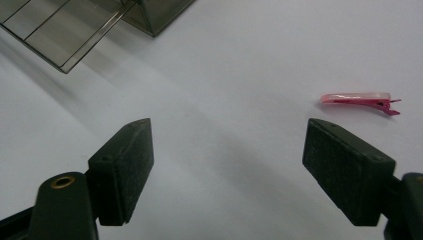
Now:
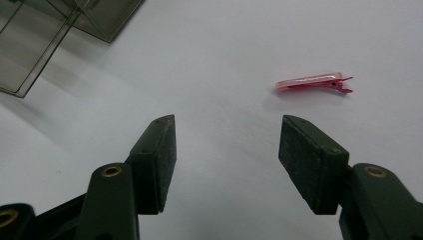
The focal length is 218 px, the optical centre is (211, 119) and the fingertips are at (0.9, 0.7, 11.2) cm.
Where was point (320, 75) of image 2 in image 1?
[367, 94]
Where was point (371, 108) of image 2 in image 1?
[419, 133]
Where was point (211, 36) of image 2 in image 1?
[257, 43]
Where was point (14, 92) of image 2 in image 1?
[59, 66]
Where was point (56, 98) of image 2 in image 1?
[92, 83]
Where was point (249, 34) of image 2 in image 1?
[295, 46]
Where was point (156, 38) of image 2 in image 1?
[200, 39]
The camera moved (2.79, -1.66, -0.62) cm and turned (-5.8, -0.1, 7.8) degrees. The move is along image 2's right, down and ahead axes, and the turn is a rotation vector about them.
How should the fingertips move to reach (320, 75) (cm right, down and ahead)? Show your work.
Match in image 1: (367, 94)
Lens distortion: small
With the camera's turn undone = (367, 94) rotated by (5.8, 0.1, -7.8) degrees = (365, 50)
Shift in x = 365 - 320 = 45 px
Pixels from centre = 365 - 211 = 154 px
Depth = (focal length * move right - pixels from centre * move ahead) / shift = (218 * 2.79 - 154 * (-0.62)) / 45 = (608.22 - (-95.48)) / 45 = 703.7 / 45 = 15.6 cm
Right of the camera = (x - centre x) * depth / focal length = (320 - 211) * 15.6 / 218 = 7.8 cm
Down from the camera = (y - centre y) * depth / focal length = (75 - 119) * 15.6 / 218 = -3.1 cm
Offset = (right, down, depth) - fingertips = (7.8, -3.1, 15.6) - (0.9, 0.7, 11.2) = (6.9, -3.8, 4.4) cm
Is that point where the fingertips would close? no
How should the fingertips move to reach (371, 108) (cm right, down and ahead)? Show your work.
Match in image 1: (419, 133)
Lens distortion: small
With the camera's turn undone = (419, 133) rotated by (5.8, 0.1, -7.8) degrees = (419, 82)
Shift in x = 419 - 371 = 48 px
Pixels from centre = 419 - 211 = 208 px
Depth = (focal length * move right - pixels from centre * move ahead) / shift = (218 * 2.79 - 208 * (-0.62)) / 48 = (608.22 - (-128.96)) / 48 = 737.18 / 48 = 15.4 cm
Right of the camera: about 11.5 cm
Down from the camera: about -0.8 cm
Offset = (right, down, depth) - fingertips = (11.5, -0.8, 15.4) - (0.9, 0.7, 11.2) = (10.6, -1.5, 4.2) cm
Is that point where the fingertips would close? no
